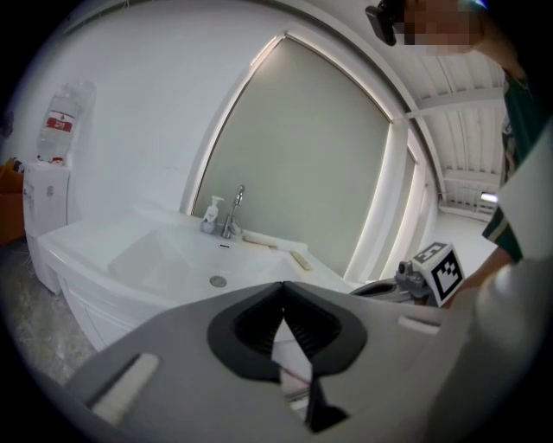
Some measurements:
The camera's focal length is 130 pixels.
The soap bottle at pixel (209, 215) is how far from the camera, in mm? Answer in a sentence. The range from the camera to the soap bottle at pixel (209, 215) is 514 mm.
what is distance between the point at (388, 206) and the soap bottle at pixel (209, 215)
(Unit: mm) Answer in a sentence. The distance from the point at (388, 206) to the soap bottle at pixel (209, 215) is 1541 mm.
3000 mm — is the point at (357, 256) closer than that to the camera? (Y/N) Y.
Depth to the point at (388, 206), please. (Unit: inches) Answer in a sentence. From where the picture was taken, the point at (388, 206) is about 43 in away.
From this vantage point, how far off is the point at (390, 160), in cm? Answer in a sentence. In camera coordinates, the point at (390, 160) has a depth of 111 cm.
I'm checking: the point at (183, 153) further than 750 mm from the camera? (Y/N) N.
